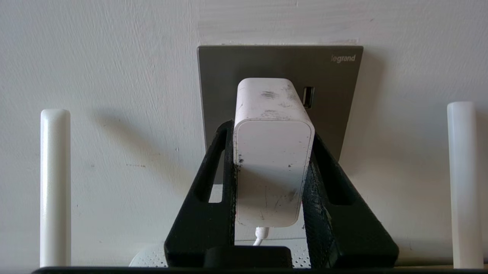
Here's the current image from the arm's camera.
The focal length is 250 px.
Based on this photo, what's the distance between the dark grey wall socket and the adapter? Straight line: 6.5 centimetres.
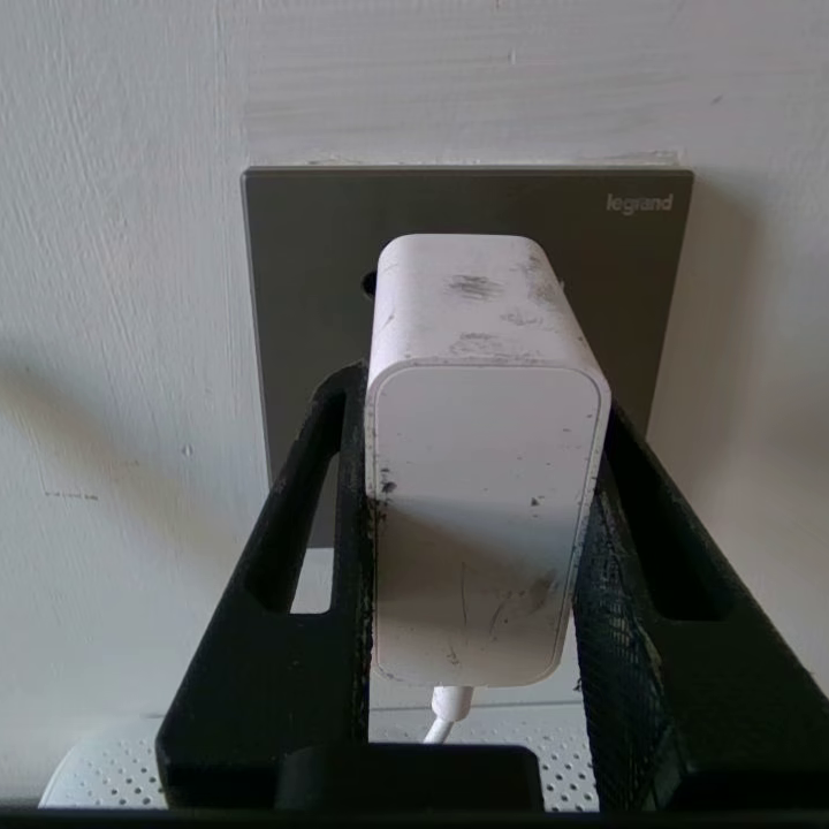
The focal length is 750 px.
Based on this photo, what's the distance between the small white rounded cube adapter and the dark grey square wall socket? Straight line: 7.7 centimetres.
